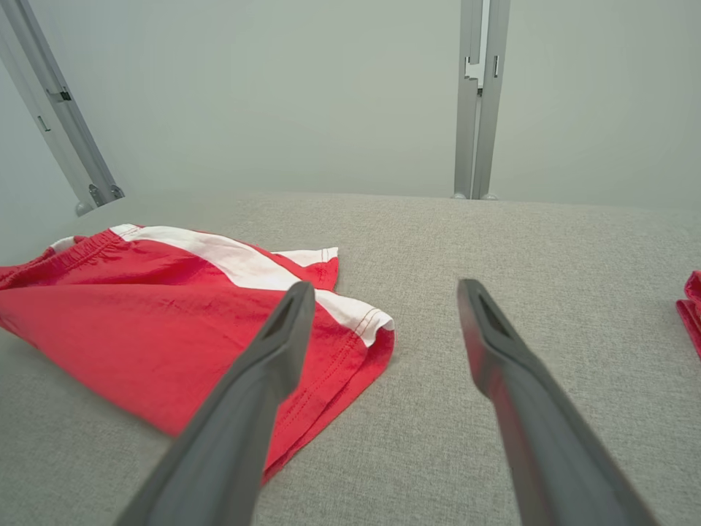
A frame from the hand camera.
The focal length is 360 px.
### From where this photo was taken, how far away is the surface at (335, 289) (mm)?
343 millimetres.

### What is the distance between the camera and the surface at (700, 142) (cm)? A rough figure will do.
58 centimetres.

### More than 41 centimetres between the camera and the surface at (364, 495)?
No.

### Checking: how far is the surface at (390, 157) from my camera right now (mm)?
788 millimetres.

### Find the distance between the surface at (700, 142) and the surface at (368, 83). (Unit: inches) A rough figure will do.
24 inches.

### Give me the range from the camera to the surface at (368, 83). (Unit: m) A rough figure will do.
0.71 metres.

